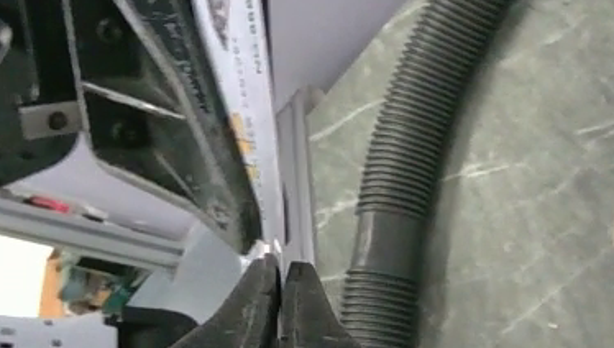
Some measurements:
distance the point at (375, 10) and the point at (107, 150)
(Unit: centimetres)
about 42.4 cm

How far away does the point at (334, 273) sit from the point where this was shot? (Unit: centimetres)
about 54.9 cm

I want to know how far the point at (311, 232) is from the camera. (Unit: centimetres)
about 59.6 cm

How far off is the point at (311, 232) from the point at (434, 166)? (Unit: centimetres)
about 16.9 cm

What margin of depth does the point at (434, 166) have over the point at (593, 102)? (Unit: centimetres)
about 8.7 cm

I'd like the distance from the camera to the point at (375, 10). (Unit: centimetres)
about 59.4 cm

Give the 3D distance separating the point at (593, 102) and the point at (334, 273). (Unit: centimetres)
about 24.8 cm

